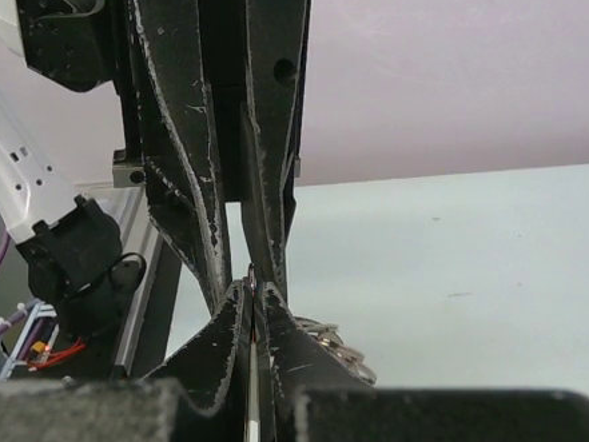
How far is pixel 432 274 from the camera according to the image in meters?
0.600

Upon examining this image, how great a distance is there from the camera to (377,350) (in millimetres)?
518

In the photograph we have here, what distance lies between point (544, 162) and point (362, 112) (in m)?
0.295

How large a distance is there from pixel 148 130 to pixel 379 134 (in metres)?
0.609

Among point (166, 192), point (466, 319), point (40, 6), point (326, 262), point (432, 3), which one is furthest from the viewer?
point (432, 3)

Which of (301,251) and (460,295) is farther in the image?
(301,251)

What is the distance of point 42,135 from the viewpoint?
0.742 metres

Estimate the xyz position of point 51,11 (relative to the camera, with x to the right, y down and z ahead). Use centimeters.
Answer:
(-13.2, -11.4, 27.6)

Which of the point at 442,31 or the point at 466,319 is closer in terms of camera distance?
the point at 466,319

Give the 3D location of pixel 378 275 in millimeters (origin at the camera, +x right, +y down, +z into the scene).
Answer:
(95, 63, 605)

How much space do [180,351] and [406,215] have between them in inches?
24.64

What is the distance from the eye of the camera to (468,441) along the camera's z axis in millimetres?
33

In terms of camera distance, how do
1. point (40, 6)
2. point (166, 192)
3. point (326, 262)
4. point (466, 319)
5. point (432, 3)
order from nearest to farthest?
point (166, 192) → point (40, 6) → point (466, 319) → point (326, 262) → point (432, 3)

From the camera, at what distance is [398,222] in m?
0.684

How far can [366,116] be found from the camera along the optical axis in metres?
0.751

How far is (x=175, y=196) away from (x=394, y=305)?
1.348ft

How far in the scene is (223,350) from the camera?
0.302ft

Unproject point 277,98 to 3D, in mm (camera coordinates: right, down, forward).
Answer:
(-6, -40, 172)

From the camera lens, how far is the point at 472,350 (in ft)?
1.676

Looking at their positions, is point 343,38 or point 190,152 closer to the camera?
point 190,152

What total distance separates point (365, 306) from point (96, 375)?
0.285 m

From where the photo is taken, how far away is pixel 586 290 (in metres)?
0.569

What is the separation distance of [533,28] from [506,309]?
380 mm
